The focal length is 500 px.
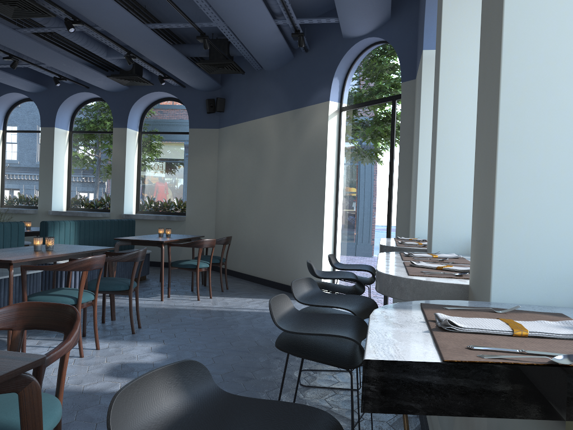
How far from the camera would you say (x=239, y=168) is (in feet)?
28.3

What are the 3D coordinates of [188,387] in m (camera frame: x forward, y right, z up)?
(1.18, -0.23, -0.41)

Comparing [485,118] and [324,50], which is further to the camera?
[324,50]

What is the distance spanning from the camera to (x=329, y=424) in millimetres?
1110

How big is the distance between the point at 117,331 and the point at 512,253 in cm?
416

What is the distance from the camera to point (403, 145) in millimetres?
5500

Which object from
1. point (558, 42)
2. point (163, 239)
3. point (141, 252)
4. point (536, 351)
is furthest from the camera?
point (163, 239)

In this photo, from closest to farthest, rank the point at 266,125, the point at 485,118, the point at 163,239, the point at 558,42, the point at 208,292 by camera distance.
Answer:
the point at 558,42 < the point at 485,118 < the point at 163,239 < the point at 208,292 < the point at 266,125

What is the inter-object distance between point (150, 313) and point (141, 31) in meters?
3.57

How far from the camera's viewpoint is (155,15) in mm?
7095

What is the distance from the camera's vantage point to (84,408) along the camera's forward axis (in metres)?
2.92

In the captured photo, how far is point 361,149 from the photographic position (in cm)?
638

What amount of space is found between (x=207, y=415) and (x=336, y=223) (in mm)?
5674

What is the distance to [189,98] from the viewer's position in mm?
9475

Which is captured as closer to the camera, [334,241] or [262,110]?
[334,241]

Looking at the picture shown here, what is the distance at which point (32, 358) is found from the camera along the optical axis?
1.45m

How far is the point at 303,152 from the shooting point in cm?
708

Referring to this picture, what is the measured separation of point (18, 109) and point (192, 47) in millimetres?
5260

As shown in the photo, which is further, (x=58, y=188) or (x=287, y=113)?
(x=58, y=188)

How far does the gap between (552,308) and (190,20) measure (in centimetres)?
577

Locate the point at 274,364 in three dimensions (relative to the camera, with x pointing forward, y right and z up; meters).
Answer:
(3.89, -0.09, -1.17)

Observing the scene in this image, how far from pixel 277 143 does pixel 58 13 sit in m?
3.37

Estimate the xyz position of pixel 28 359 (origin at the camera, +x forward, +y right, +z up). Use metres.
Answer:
(1.43, -0.74, -0.42)
